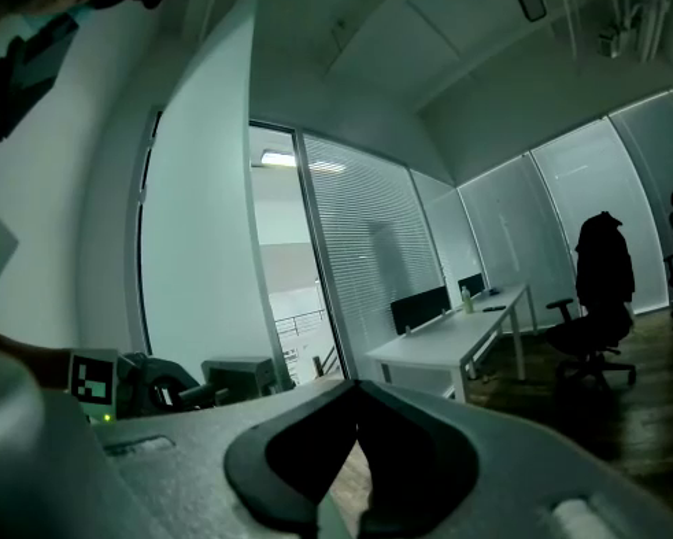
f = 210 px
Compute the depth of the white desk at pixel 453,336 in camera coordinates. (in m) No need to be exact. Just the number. 0.98
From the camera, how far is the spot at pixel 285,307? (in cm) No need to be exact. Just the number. 326
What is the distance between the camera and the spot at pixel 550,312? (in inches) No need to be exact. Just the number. 67
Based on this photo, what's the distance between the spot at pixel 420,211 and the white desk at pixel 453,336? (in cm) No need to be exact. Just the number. 131
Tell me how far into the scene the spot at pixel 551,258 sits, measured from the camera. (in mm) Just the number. 1679
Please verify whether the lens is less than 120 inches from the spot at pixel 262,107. Yes.
